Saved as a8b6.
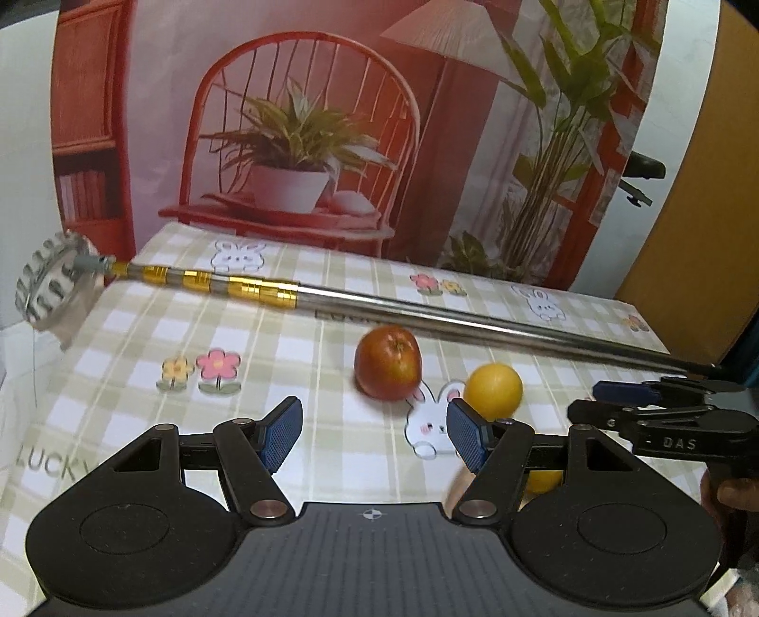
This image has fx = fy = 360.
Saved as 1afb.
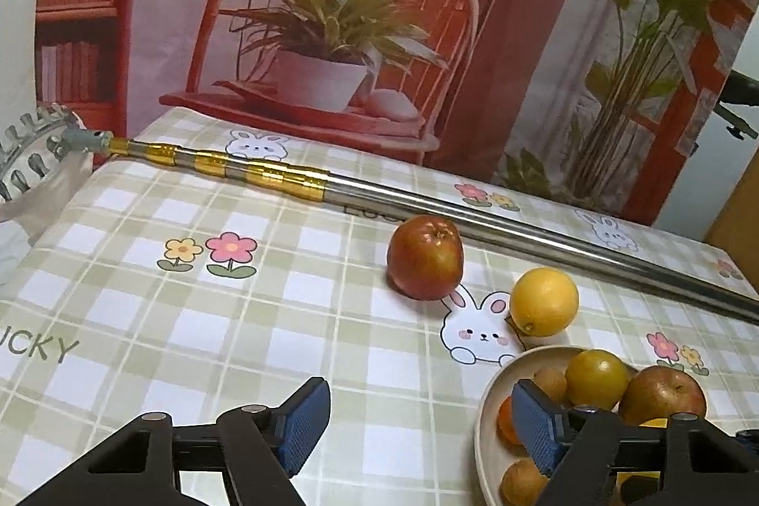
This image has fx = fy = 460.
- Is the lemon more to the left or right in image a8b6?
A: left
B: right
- B
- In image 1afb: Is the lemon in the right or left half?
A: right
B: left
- A
